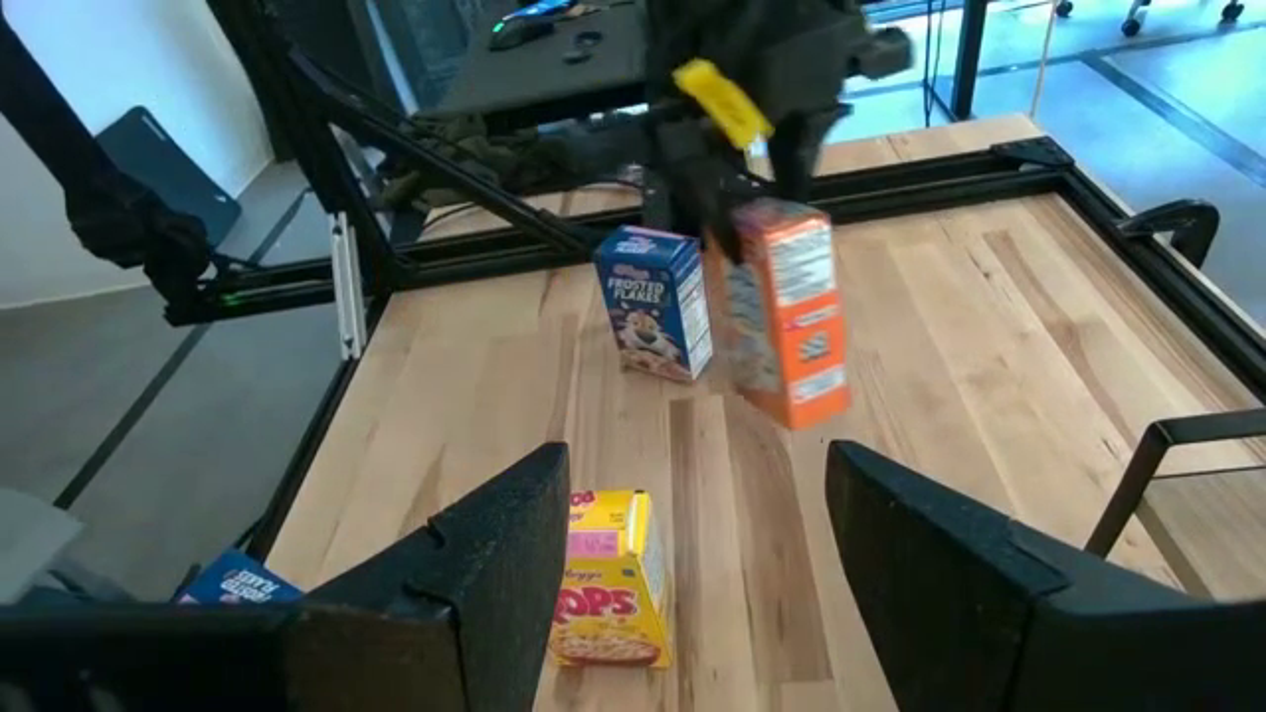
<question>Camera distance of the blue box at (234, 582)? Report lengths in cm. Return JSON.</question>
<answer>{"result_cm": 32.6}</answer>
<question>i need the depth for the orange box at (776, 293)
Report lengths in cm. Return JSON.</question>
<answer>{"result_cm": 34.5}</answer>
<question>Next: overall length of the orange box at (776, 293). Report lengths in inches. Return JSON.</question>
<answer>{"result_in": 5.3}</answer>
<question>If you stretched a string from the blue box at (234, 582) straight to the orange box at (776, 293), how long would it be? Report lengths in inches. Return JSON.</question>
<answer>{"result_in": 12.6}</answer>
